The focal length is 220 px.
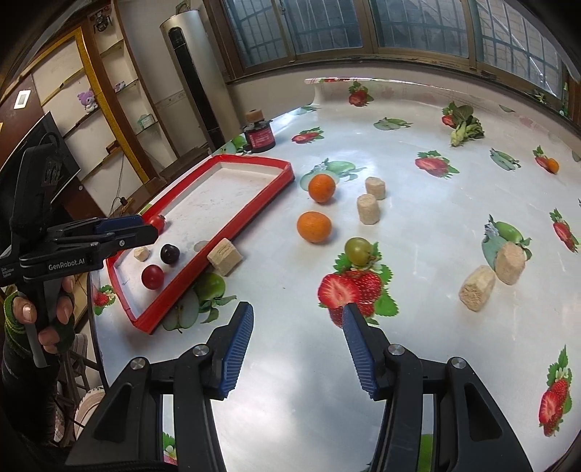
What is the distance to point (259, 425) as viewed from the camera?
0.444 feet

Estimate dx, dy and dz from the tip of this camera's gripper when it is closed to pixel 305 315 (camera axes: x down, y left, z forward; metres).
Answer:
(0.022, -0.007, 0.063)

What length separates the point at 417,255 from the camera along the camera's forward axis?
0.662 feet

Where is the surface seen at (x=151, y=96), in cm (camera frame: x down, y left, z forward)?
(-144.1, 135.9, 138.5)

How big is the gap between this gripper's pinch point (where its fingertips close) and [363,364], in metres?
0.057

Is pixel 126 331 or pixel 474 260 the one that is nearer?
pixel 474 260

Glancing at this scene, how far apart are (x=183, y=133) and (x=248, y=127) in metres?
1.959

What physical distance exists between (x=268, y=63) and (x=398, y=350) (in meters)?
2.140

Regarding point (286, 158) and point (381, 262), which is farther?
point (286, 158)

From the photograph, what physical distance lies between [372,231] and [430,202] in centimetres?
9.6

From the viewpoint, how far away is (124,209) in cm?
150.7

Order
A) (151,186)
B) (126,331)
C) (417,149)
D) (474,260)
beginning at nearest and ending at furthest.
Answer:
(474,260)
(126,331)
(417,149)
(151,186)

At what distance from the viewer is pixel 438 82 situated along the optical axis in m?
0.759

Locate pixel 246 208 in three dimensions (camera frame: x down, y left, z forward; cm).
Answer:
(-5.1, 6.1, 26.4)

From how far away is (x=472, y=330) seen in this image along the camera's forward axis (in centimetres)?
13.9

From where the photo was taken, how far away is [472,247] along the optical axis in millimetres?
188

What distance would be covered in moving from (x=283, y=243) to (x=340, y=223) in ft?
0.228

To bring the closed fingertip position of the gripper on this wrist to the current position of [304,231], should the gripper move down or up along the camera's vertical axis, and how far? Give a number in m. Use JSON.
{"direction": "up", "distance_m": 0.055}

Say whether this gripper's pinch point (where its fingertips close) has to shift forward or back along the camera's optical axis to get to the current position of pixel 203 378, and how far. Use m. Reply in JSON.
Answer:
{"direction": "back", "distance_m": 0.064}

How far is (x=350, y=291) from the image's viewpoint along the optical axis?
0.197 metres

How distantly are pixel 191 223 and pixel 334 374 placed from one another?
289 mm

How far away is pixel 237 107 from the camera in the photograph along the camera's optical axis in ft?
6.132

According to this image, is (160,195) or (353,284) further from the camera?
(160,195)

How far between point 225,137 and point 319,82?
162.1 cm

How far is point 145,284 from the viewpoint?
231mm

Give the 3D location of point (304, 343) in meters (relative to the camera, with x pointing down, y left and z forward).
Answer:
(0.078, -0.006, 0.176)

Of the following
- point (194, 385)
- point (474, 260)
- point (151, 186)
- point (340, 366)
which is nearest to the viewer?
point (194, 385)
